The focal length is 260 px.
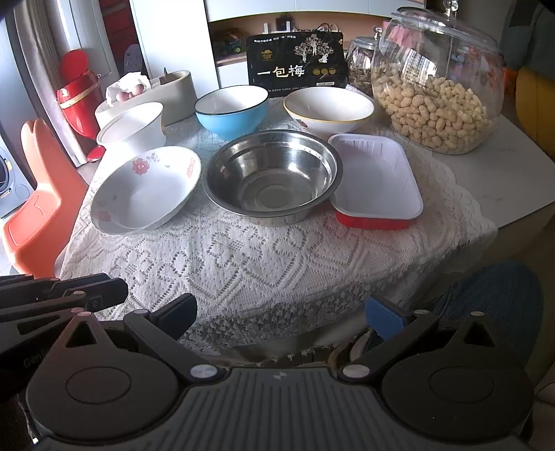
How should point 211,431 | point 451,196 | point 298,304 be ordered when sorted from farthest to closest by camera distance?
point 451,196, point 298,304, point 211,431

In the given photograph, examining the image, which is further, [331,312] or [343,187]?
[343,187]

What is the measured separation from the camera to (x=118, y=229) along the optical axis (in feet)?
1.013

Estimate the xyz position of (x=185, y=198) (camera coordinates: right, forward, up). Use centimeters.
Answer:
(-11.9, 30.9, 4.5)

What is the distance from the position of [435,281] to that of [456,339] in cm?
30.4

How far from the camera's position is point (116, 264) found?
297 millimetres

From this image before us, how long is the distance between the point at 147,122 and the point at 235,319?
464mm

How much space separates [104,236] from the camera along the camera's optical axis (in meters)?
0.331

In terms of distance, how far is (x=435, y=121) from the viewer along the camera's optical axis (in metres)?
0.342

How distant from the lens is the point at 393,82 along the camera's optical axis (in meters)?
0.374

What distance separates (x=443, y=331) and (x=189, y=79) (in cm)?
61.7

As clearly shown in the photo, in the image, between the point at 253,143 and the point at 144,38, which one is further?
the point at 144,38

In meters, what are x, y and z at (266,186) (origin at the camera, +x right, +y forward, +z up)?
(-0.018, 0.354, 0.066)

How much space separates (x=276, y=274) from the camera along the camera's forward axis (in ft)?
0.915

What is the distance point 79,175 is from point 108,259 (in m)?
0.547

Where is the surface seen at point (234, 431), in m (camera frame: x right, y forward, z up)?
(-0.008, 0.037, -0.036)

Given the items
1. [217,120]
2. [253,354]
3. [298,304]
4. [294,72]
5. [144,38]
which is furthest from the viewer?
[144,38]

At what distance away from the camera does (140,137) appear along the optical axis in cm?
38.4

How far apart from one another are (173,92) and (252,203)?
35.5 centimetres

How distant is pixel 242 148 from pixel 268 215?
0.142 m

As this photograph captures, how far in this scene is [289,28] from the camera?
61.06 inches

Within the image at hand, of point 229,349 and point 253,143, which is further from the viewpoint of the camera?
point 253,143

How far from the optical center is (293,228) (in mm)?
317
